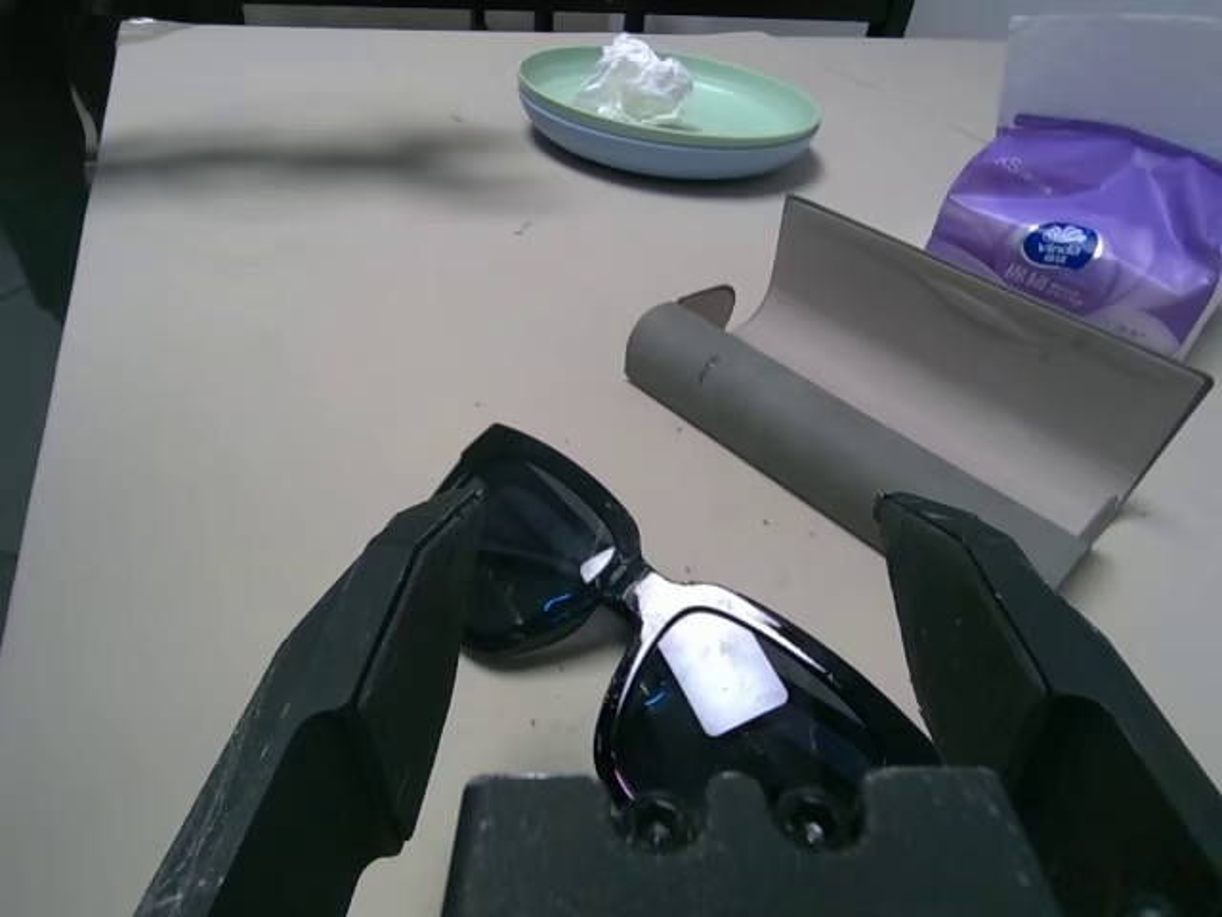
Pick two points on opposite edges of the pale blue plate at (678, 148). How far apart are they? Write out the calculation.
Physical span ~ 14.4 cm
Opposite edges: (534, 126), (785, 165)
Span in pixels = sqrt((785 - 534)**2 + (165 - 126)**2) = 254 px
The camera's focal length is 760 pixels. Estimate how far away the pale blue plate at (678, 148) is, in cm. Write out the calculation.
Distance from the camera = focal length * physical span / span in pixels = 760 * 14.4 / 254 = 43.1 cm
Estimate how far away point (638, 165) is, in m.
0.406
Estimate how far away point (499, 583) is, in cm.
17.6
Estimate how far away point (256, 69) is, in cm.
49.2
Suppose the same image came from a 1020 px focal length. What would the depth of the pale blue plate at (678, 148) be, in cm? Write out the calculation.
Distance from the camera = focal length * physical span / span in pixels = 1020 * 14.4 / 254 = 57.8 cm
